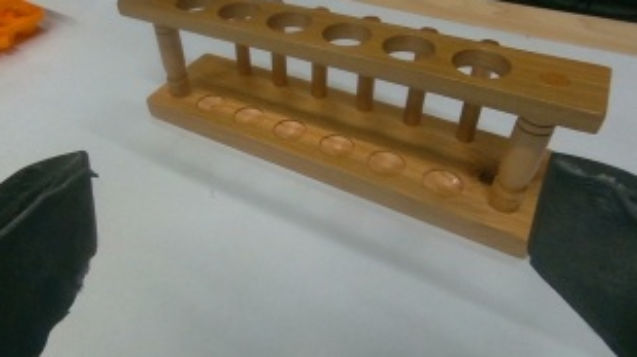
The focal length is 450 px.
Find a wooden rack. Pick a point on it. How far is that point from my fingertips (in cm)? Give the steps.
Where the fingertips would meet: at (300, 170), depth ≈ 11.2 cm
Wooden rack: at (452, 174), depth ≈ 23.3 cm
Forward = object depth - fingertip depth = 23.3 - 11.2 = 12.1 cm
Right of the fingertips ≈ 8.9 cm
Down from the fingertips ≈ 0.9 cm
Straight-line distance = √(forward² + right² + down²) = √(12.1² + 8.9² + 0.9²) = 15.0 cm
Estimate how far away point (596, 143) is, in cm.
26.1
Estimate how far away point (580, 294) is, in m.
0.076
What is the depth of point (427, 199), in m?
0.223
